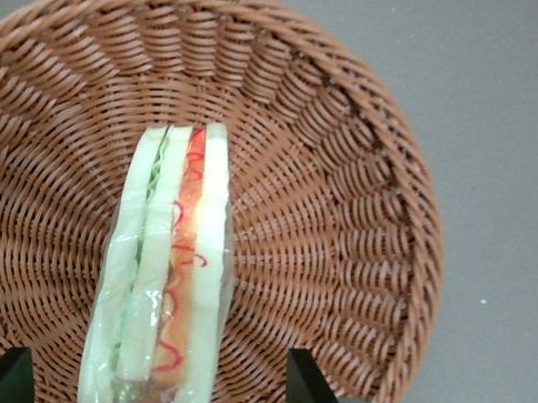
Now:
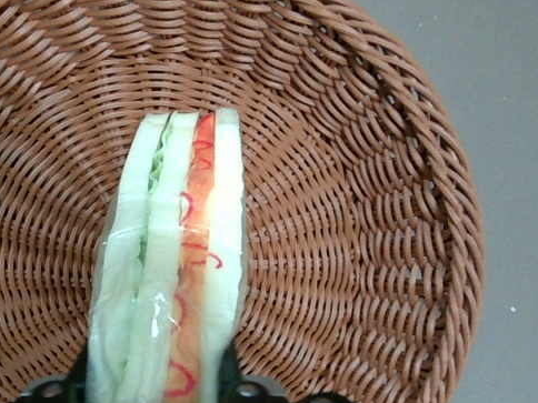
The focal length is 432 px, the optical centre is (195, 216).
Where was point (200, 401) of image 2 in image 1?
[187, 373]
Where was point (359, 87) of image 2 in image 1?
[334, 104]
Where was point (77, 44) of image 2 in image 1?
[86, 67]
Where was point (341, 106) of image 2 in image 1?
[320, 119]
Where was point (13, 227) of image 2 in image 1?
[33, 225]
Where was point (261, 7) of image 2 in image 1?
[246, 35]
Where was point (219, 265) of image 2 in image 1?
[204, 264]
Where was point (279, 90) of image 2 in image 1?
[266, 104]
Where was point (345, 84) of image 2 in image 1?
[321, 101]
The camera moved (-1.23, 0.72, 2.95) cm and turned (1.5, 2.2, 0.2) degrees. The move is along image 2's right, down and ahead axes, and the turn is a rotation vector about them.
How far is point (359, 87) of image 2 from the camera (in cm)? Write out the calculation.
Match in image 1: (334, 104)
Lens distortion: small
With the camera's turn undone = (334, 104) rotated by (-1.5, -2.2, -0.2) degrees = (315, 117)
Parallax in x = 315 - 359 = -44 px
Pixels from centre = 315 - 195 = 120 px
Depth = (focal length * move right - pixels from centre * move ahead) / parallax = (432 * (-1.23) - 120 * 2.95) / (-44) = (-531.36 - 354) / (-44) = -885.36 / (-44) = 20.1 cm
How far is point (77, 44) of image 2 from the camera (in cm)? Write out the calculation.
Match in image 1: (86, 67)
Lens distortion: small
With the camera's turn undone = (86, 67) rotated by (-1.5, -2.2, -0.2) degrees = (69, 78)
Parallax in y = 78 - 44 = 34 px
Pixels from centre = 78 - 216 = -138 px
Depth = (focal length * move down - pixels from centre * move ahead) / parallax = (432 * 0.72 - (-138) * 2.95) / 34 = (311.04 - (-407.1)) / 34 = 718.14 / 34 = 21.1 cm
